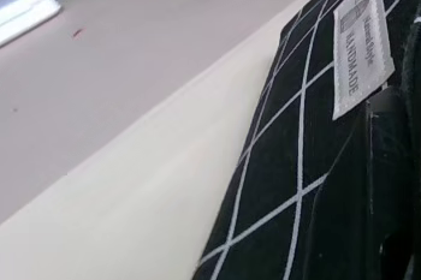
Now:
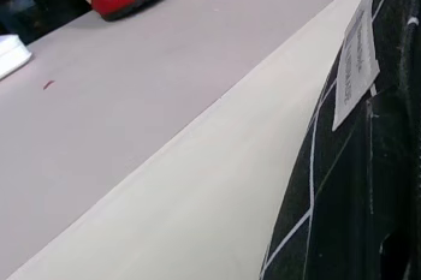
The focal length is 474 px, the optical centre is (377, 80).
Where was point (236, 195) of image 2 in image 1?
hidden
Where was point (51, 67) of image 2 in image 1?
[79, 18]
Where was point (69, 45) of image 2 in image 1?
out of view
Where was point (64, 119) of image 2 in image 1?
[93, 59]
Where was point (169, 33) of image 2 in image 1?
out of view
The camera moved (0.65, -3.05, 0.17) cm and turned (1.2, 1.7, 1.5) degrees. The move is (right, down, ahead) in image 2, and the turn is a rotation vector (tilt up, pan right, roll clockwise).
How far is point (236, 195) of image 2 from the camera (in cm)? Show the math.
In image 1: hidden, so can't triangulate
Estimated depth ≈ 20.8 cm
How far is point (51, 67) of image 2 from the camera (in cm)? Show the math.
In image 1: (79, 18)
Lens distortion: too large to triangulate
Estimated depth ≈ 44.3 cm
